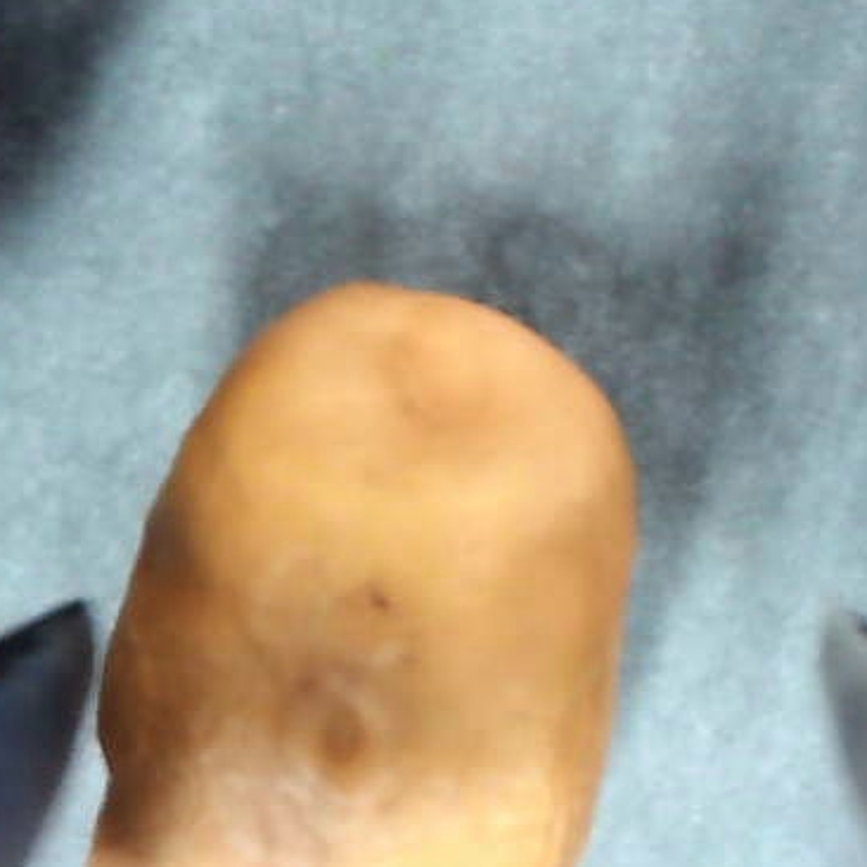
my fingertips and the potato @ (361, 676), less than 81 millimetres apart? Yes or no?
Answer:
yes
